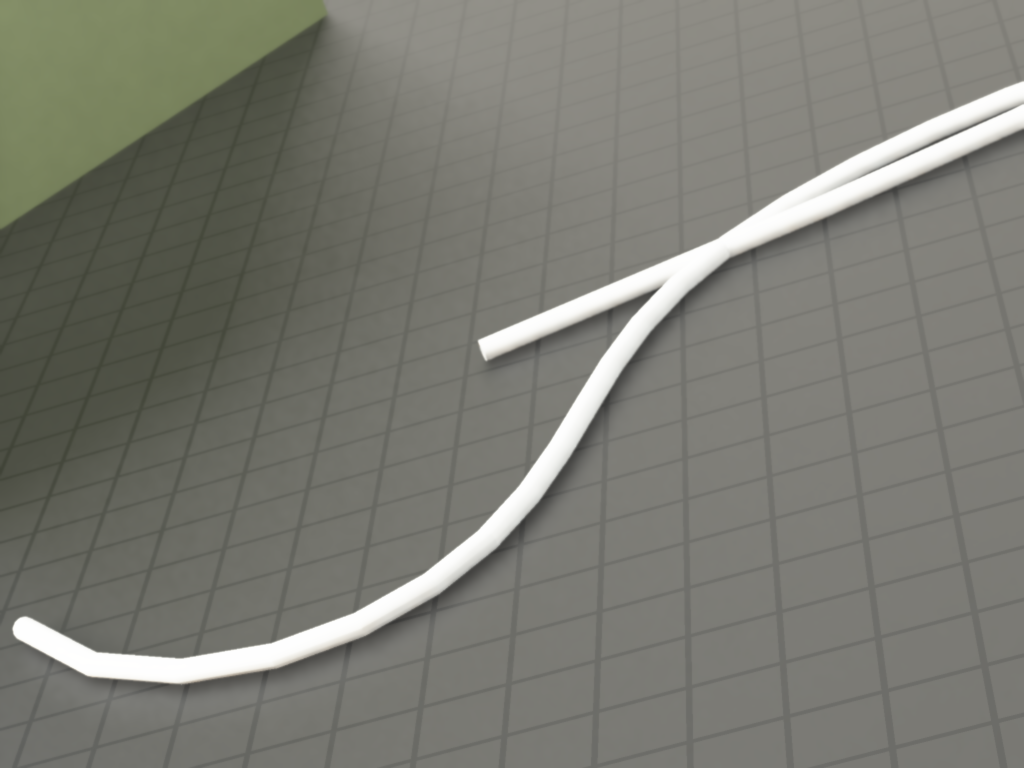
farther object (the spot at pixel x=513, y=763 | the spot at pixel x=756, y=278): The spot at pixel x=756, y=278
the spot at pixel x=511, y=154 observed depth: 58.8 cm
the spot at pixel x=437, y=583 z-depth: 43.2 cm
